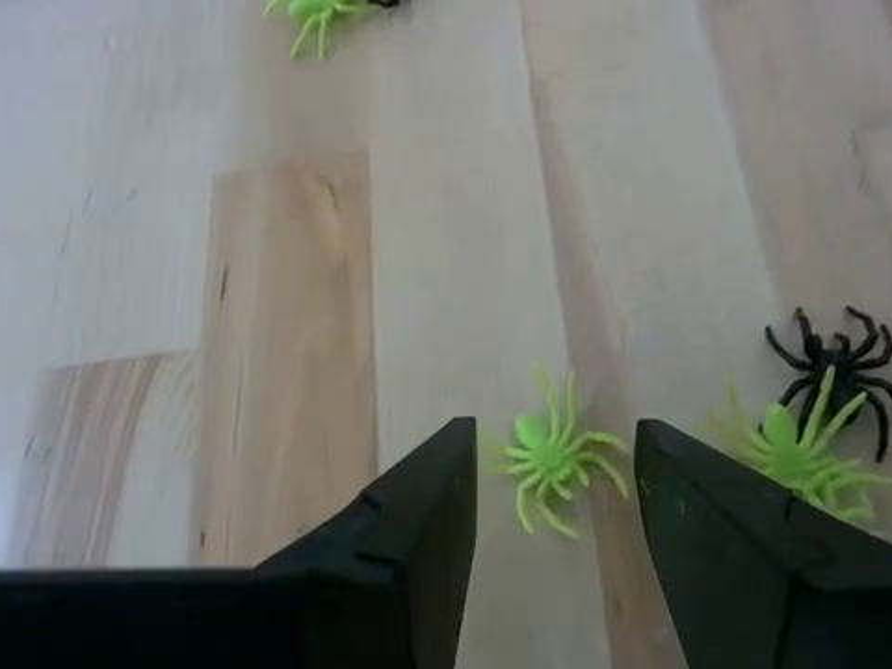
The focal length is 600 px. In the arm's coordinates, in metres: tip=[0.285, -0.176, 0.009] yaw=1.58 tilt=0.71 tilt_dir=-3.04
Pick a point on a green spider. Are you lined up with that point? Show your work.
Green spider: at (549, 454)
Spot straight below the gripper: (559, 458)
Gap right in the image ≈ -0.002 m
Gap up in the image ≈ 0.000 m
Image right, in the arm's axes = (cos(yaw), sin(yaw)) = (cos(1.58), sin(1.58)) = (-0.009, 1.000)
Image up, in the arm's axes = (-sin(yaw), cos(yaw)) = (-1.000, -0.009)
Move = gap right × image right + gap up × image up = -0.002 × (-0.009, 1.000) + 0.000 × (-1.000, -0.009) = (0.000, -0.002) m
New position = tip + move = (0.285, -0.176) + (0.000, -0.002) = (0.285, -0.178) m
Distance to move = √(0.000² + (-0.002)²) = 0.002 m
Lined up (within 0.02 m)? 0.002 < 0.02, so yes
